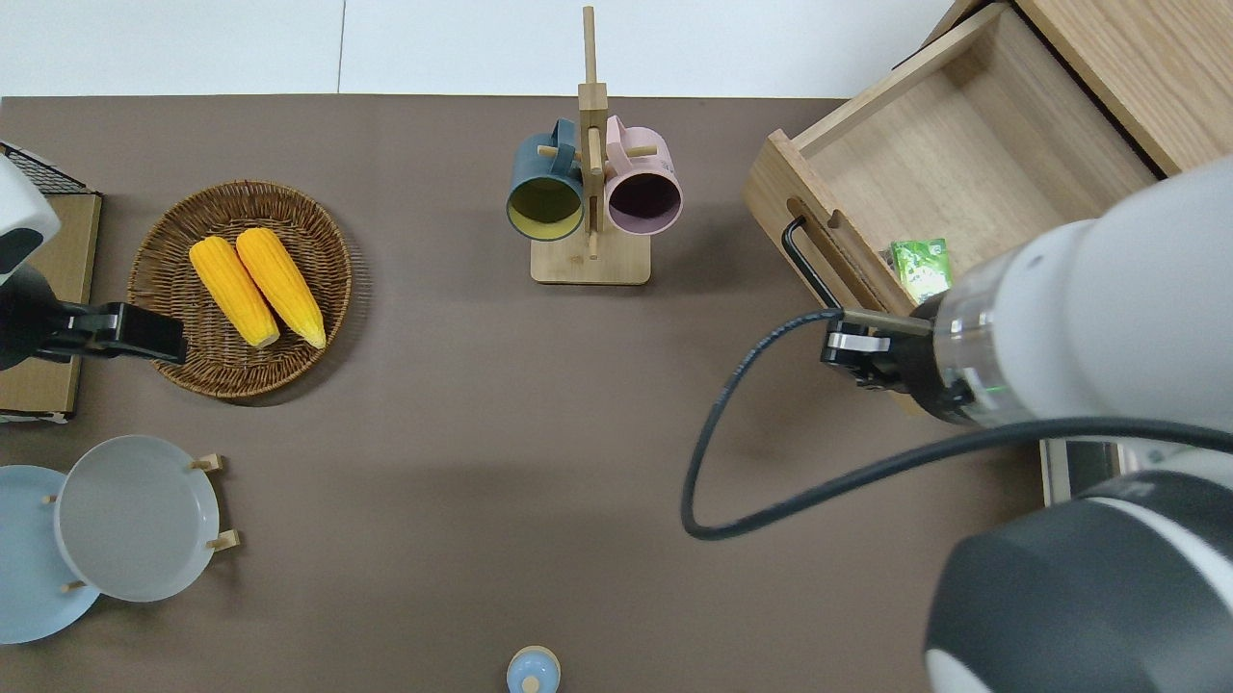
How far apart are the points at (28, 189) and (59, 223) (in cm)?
2.1
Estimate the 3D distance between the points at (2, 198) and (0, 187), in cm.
0.7
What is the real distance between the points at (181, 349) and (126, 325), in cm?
8.0
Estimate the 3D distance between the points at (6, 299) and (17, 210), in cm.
6.6
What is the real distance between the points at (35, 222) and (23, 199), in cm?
1.3
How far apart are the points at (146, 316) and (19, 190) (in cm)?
11.7
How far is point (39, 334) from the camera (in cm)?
40.7
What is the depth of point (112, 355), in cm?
46.2
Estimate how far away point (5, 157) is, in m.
0.363
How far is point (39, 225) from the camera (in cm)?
35.5
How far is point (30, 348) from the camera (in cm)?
40.6
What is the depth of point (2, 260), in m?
0.353
